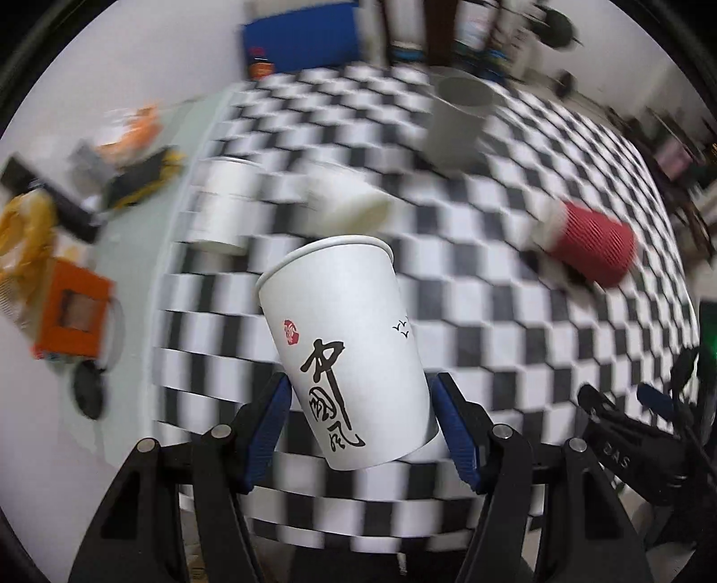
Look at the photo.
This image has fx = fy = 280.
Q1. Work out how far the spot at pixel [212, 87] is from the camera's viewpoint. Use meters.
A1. 0.430 meters.

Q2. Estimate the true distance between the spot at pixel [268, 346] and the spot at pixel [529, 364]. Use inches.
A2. Just about 10.4 inches.

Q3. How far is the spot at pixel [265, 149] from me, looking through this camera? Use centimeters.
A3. The camera is 31.7 centimeters from the spot at pixel [265, 149].

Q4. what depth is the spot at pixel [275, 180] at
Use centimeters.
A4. The depth is 30.3 centimeters.

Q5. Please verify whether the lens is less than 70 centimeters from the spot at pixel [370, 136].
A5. Yes.

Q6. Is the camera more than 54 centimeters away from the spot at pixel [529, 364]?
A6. No.

